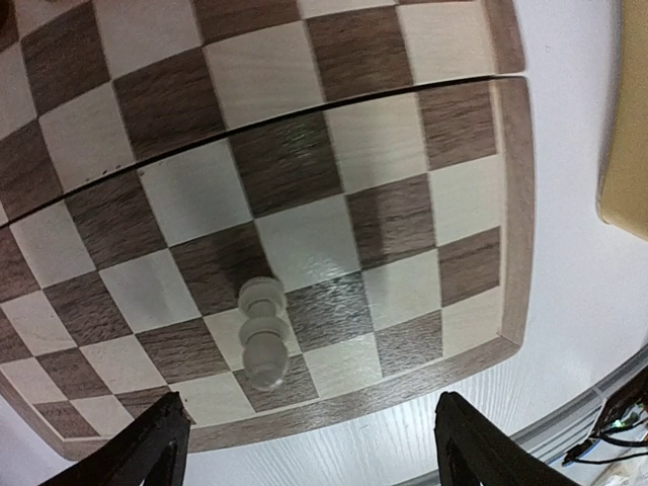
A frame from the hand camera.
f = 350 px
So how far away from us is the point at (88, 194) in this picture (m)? 0.098
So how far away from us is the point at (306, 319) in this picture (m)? 0.128
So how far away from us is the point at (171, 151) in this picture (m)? 0.098
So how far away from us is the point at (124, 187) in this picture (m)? 0.099
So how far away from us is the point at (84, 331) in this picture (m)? 0.116
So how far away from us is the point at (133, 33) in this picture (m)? 0.082
